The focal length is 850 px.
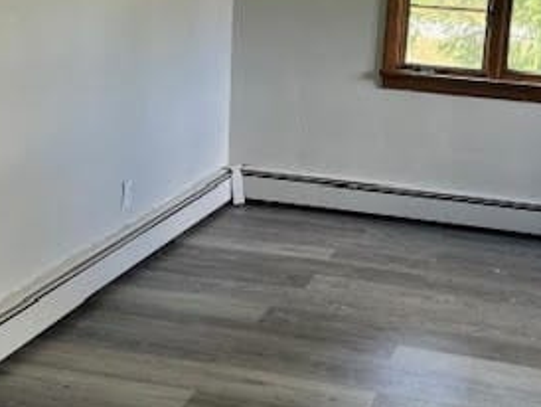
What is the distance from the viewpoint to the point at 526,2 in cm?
409

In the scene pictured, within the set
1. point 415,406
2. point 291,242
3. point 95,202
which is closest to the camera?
point 415,406

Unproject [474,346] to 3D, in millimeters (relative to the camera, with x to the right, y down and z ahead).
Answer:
(748, 517, 3159)

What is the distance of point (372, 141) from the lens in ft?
14.8

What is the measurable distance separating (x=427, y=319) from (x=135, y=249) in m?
1.27

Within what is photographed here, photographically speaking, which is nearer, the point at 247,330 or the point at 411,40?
the point at 247,330

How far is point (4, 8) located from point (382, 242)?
2.21 meters

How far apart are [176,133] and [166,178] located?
0.23m

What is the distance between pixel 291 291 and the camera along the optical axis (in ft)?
11.8

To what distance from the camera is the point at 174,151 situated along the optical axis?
4.13 meters

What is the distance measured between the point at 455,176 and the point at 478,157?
0.54 feet

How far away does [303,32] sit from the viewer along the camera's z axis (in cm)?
448

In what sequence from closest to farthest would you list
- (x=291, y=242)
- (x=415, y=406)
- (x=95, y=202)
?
1. (x=415, y=406)
2. (x=95, y=202)
3. (x=291, y=242)

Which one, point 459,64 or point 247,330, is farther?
point 459,64

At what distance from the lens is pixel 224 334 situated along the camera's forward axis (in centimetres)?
319

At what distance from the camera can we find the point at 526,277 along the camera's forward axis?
150 inches

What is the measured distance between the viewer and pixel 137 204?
3.84 m

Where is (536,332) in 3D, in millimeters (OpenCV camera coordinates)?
(1014, 489, 3278)

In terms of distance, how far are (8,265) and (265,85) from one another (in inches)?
80.1

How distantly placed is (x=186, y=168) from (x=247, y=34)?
0.84 m

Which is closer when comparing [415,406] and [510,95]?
[415,406]

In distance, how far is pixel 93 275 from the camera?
11.2 ft

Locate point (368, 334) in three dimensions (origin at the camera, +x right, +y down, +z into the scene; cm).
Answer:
(37, 48, 323)
